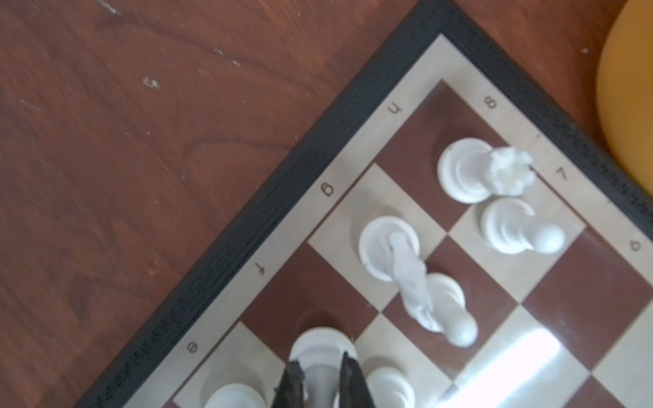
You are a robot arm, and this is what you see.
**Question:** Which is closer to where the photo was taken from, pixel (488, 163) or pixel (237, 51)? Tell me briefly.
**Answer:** Pixel (488, 163).

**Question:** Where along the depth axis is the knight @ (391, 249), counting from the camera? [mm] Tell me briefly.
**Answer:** Maybe 106 mm.

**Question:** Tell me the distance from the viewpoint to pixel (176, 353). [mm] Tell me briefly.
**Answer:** Its depth is about 120 mm.

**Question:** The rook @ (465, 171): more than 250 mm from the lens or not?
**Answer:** Nope

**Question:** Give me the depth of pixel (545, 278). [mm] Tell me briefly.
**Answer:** 120 mm or so.

